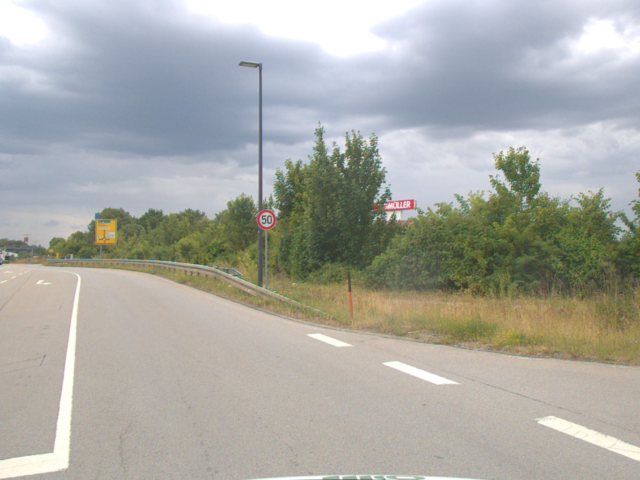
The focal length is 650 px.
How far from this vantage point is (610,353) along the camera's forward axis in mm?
8242

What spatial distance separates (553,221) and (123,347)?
14.5 meters

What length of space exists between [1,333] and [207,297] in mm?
7861

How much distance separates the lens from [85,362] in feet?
29.4

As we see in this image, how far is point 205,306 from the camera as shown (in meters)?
17.1

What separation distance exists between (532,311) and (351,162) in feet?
48.7

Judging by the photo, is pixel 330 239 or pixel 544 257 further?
pixel 330 239

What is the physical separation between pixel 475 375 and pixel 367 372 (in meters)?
1.28

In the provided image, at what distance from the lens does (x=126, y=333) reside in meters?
12.0

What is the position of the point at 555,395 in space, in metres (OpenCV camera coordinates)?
(2.30, 1.45, 6.24)

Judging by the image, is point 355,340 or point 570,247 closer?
point 355,340

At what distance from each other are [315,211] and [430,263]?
7.80 m

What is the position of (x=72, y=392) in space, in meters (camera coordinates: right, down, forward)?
(-2.70, 1.58, 7.15)

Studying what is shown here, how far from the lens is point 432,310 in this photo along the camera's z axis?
41.0 feet

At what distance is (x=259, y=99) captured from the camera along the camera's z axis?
20619mm

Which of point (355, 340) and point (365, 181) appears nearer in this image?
point (355, 340)

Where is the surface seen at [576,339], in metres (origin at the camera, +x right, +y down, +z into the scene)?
(3.74, 1.38, 9.33)

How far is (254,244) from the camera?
42.0 m

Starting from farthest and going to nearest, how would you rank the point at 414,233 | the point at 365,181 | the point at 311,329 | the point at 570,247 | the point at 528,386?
the point at 365,181 → the point at 414,233 → the point at 570,247 → the point at 311,329 → the point at 528,386

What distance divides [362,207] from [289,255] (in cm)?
511

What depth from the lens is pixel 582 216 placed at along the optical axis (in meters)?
19.0

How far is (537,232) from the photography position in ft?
64.4

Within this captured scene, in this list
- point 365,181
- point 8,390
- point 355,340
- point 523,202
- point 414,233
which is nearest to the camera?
point 8,390
